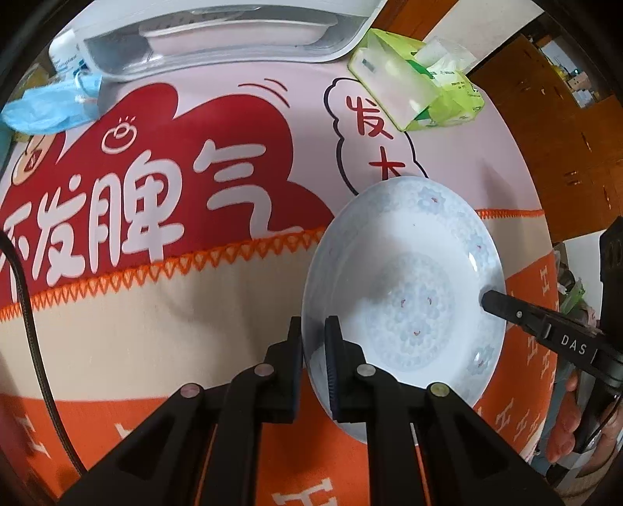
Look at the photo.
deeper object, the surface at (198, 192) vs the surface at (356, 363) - the surface at (198, 192)
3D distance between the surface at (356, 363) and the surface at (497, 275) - 159 millimetres
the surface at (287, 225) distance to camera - 144 millimetres
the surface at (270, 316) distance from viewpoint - 132 millimetres
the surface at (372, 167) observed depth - 170 millimetres
